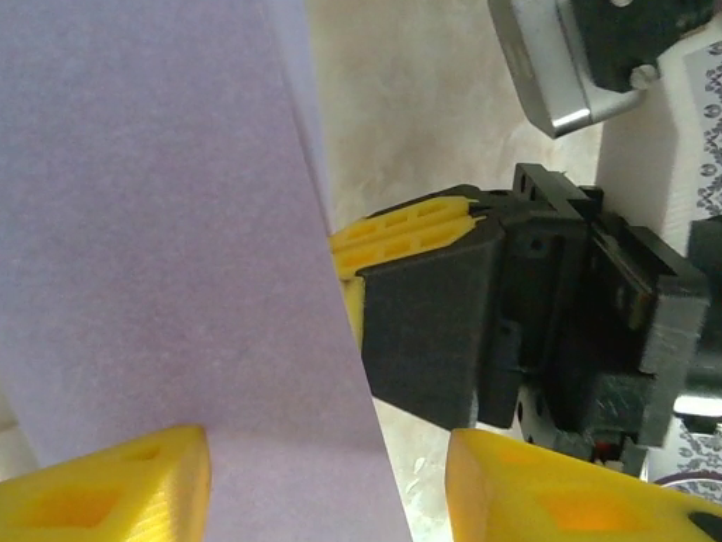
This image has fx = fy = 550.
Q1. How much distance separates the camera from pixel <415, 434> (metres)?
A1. 0.260

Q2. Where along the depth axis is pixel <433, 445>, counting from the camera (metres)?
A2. 0.276

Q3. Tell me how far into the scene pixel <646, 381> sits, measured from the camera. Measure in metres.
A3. 0.125

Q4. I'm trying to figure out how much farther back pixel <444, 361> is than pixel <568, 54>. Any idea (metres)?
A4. 0.022

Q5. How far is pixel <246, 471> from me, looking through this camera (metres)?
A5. 0.100

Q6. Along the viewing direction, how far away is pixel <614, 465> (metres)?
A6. 0.140

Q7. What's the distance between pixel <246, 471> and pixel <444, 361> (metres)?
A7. 0.068

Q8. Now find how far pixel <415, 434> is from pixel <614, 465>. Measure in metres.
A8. 0.129

